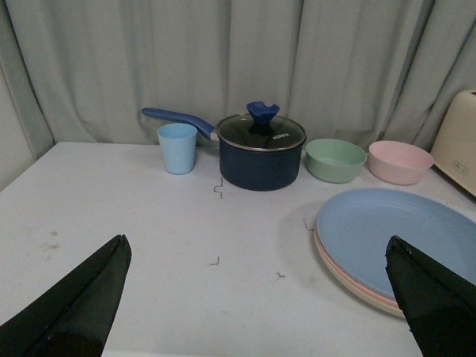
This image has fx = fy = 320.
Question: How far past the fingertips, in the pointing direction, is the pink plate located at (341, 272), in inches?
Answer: 7.5 in

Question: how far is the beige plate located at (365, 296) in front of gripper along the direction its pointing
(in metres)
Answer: 0.166 m

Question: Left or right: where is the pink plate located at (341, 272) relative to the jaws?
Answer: Right

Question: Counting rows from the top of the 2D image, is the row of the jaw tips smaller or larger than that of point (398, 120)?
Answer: Larger

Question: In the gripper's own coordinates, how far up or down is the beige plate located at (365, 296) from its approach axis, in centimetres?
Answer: Down: 24.0 cm

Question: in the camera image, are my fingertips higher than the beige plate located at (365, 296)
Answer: Yes

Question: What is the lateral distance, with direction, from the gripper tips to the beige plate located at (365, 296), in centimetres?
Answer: Right: 15.8 cm

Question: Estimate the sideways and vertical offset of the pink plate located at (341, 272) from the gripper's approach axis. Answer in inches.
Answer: Right: 5.3 in and down: 8.9 in

